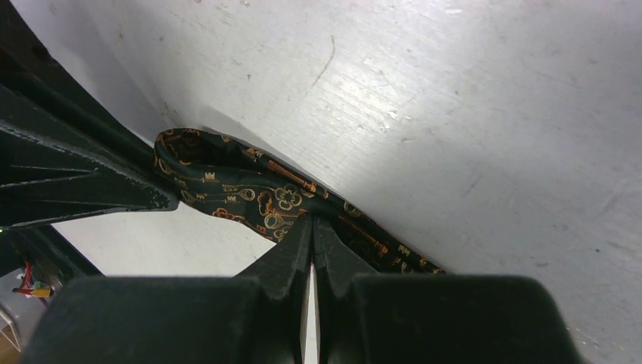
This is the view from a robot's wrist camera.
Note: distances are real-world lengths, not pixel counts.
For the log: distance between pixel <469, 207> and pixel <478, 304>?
approximately 9.3 cm

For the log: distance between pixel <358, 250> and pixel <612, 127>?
approximately 9.2 cm

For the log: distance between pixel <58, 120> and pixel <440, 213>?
approximately 15.5 cm

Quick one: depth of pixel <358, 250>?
approximately 13.8 cm

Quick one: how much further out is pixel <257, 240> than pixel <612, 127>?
approximately 9.4 cm

